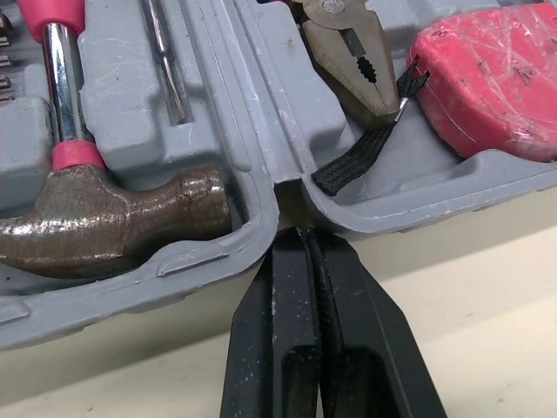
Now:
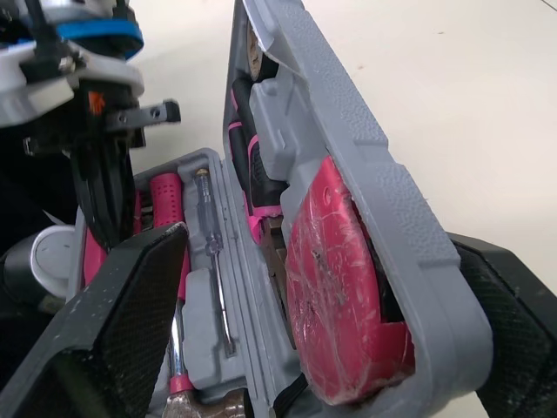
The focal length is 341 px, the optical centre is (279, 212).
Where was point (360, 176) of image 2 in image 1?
out of view
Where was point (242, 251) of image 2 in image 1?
out of view
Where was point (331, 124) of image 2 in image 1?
out of view
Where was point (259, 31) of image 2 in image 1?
out of view
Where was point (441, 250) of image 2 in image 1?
moved
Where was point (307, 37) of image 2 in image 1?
out of view
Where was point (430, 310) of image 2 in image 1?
out of view
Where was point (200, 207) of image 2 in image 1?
out of view
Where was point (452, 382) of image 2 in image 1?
on the gripper
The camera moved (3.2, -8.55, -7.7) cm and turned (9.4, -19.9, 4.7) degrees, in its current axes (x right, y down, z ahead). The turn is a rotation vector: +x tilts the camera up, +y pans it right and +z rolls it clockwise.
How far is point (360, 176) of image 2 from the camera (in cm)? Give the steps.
In image 1: out of view, so can't triangulate
Depth by eye ≈ 6.7 cm
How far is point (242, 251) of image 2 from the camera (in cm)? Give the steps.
In image 1: out of view, so can't triangulate
Depth by eye ≈ 20.2 cm
